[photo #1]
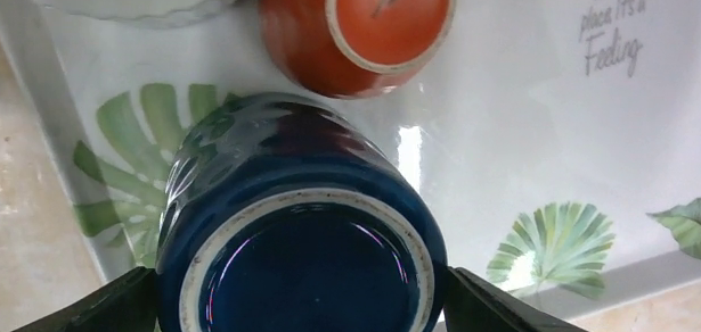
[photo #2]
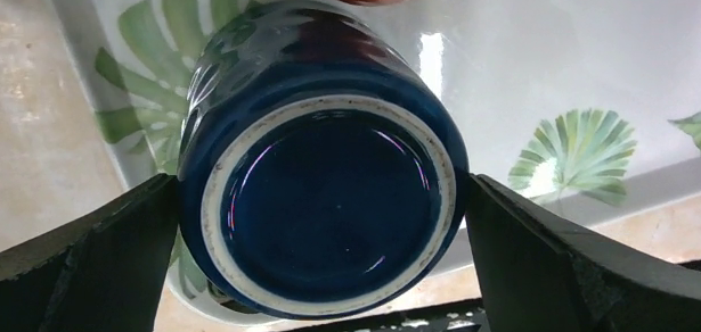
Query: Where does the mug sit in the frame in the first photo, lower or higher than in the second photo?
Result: Lower
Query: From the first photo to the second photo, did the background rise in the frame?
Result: Yes
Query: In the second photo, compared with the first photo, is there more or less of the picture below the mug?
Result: More
